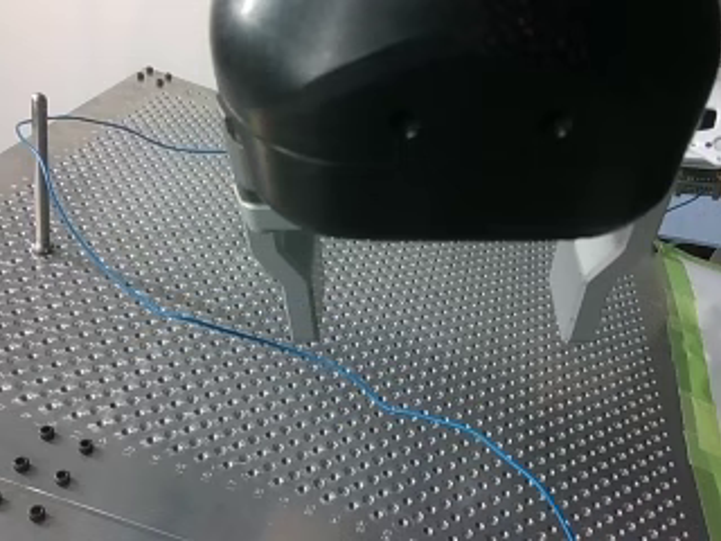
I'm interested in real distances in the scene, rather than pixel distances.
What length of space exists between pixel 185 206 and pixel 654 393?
55.7 centimetres

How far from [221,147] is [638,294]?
1.914 ft

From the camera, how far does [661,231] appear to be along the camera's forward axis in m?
1.039

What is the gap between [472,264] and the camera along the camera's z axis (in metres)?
0.842

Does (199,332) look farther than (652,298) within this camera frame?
No

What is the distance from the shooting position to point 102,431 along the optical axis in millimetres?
519

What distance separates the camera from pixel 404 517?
0.518 m

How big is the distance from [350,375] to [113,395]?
0.197m

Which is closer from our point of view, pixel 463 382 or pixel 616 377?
pixel 463 382

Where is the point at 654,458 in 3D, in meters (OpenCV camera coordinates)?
(0.279, 0.179, 0.636)

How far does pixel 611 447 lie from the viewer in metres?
0.636

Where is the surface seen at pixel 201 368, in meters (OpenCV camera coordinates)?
(-0.137, 0.085, 0.594)

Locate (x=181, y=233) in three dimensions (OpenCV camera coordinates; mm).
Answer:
(-192, -40, 746)

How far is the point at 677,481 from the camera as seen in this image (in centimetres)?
61.9

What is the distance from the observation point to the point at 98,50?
1570 mm

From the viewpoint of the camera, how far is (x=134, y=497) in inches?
18.91

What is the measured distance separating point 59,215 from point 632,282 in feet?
2.302

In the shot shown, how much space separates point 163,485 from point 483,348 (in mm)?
355

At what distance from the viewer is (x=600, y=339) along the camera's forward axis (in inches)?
30.63

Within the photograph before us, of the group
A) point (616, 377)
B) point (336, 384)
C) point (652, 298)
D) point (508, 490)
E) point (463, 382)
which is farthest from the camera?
point (652, 298)

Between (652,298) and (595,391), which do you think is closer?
(595,391)

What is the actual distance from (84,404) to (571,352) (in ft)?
1.606

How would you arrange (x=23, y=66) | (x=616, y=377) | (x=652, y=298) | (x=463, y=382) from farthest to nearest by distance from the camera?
1. (x=23, y=66)
2. (x=652, y=298)
3. (x=616, y=377)
4. (x=463, y=382)
